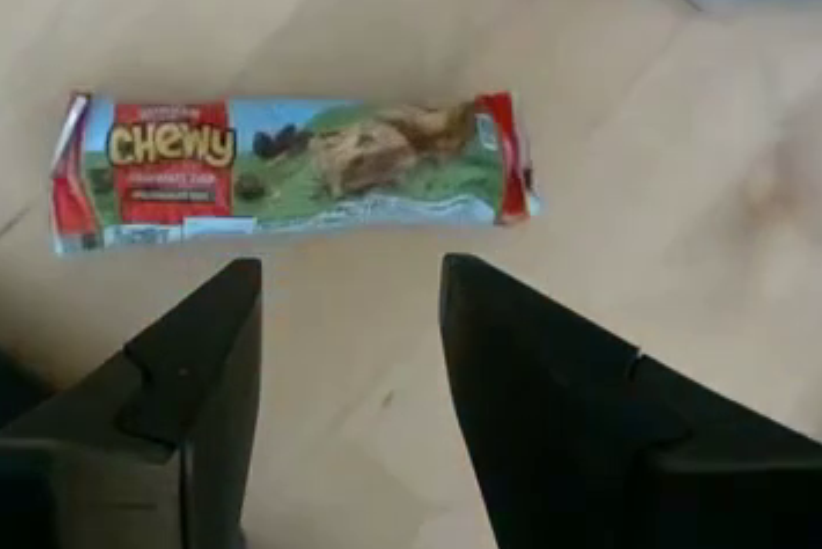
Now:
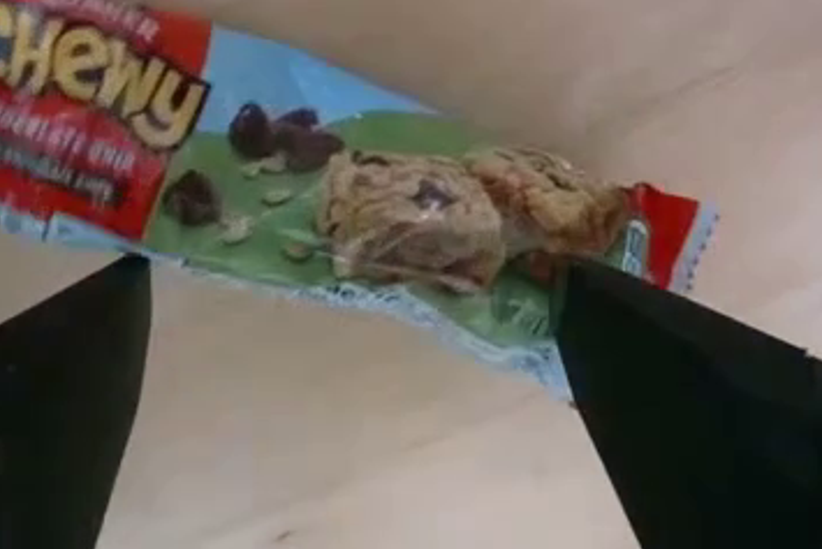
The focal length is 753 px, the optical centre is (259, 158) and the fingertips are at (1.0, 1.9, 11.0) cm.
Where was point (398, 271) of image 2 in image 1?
[366, 182]
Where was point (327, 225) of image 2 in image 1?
[321, 174]
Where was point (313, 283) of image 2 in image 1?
[328, 209]
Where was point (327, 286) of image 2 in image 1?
[335, 208]
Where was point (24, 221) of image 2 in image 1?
[170, 228]
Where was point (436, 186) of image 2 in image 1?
[367, 134]
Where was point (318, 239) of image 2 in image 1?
[319, 183]
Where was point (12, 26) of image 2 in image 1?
[131, 136]
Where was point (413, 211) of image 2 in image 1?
[361, 151]
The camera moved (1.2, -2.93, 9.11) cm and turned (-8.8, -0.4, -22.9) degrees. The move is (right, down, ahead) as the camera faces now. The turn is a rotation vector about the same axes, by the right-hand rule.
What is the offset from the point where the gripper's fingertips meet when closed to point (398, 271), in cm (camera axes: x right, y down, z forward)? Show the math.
In image 1: (366, 182)
Lens distortion: small
With the camera's turn undone = (366, 182) rotated by (8.8, 0.4, 22.9) degrees = (377, 110)
Shift in y = 110 - 271 = -161 px
Pixels from centre = 110 - 158 = -48 px
Depth = (focal length × move down - pixels from centre × move ahead) / shift = (753 × (-2.93) - (-48) × 9.11) / (-161) = (-2206.29 - (-437.28)) / (-161) = -1769.01 / (-161) = 11.0 cm
Right of the camera = (x - centre x) × depth / focal length = (398 - 259) × 11.0 / 753 = 2.0 cm
Down from the camera = (y - centre y) × depth / focal length = (271 - 158) × 11.0 / 753 = 1.7 cm
From the fingertips = (right, down, depth) - fingertips = (2.0, 1.7, 11.0) - (1.0, 1.9, 11.0) = (1.0, -0.2, 0.0) cm
Between the fingers? yes
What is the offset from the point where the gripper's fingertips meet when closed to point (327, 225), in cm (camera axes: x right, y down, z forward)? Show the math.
In image 1: (321, 174)
Lens distortion: small
With the camera's turn undone = (321, 174) rotated by (8.8, 0.4, 22.9) degrees = (338, 85)
Shift in y = 85 - 225 = -140 px
Pixels from centre = 85 - 158 = -73 px
Depth = (focal length × move down - pixels from centre × move ahead) / shift = (753 × (-2.93) - (-73) × 9.11) / (-140) = (-2206.29 - (-665.03)) / (-140) = -1541.26 / (-140) = 11.0 cm
Right of the camera = (x - centre x) × depth / focal length = (327 - 259) × 11.0 / 753 = 1.0 cm
Down from the camera = (y - centre y) × depth / focal length = (225 - 158) × 11.0 / 753 = 1.0 cm
From the fingertips = (right, down, depth) - fingertips = (1.0, 1.0, 11.0) - (1.0, 1.9, 11.0) = (0.0, -0.9, 0.0) cm
Between the fingers? yes
